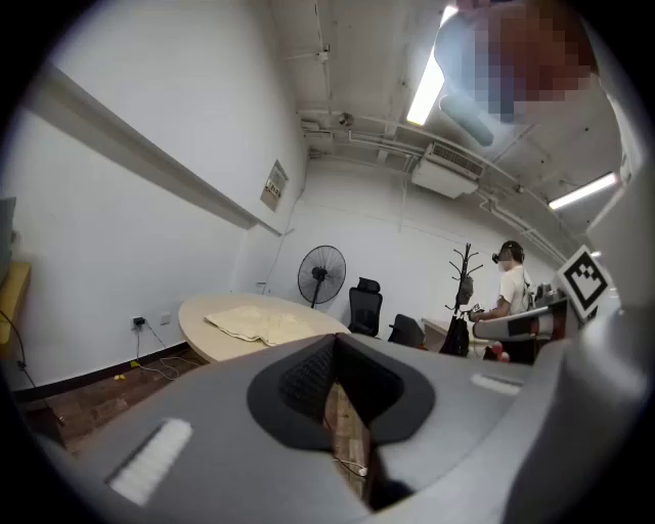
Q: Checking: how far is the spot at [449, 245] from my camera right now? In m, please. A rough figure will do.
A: 2.2 meters
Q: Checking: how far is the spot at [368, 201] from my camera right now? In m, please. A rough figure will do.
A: 2.3 meters
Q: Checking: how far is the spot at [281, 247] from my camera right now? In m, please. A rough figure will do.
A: 2.3 meters
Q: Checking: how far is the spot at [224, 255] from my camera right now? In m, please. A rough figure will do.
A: 1.4 meters
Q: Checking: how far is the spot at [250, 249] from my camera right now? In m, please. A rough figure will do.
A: 1.7 meters
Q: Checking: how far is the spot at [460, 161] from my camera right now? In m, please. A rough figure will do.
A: 1.5 meters
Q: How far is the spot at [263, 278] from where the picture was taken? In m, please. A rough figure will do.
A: 2.1 meters
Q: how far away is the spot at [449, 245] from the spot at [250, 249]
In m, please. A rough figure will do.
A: 3.0 meters
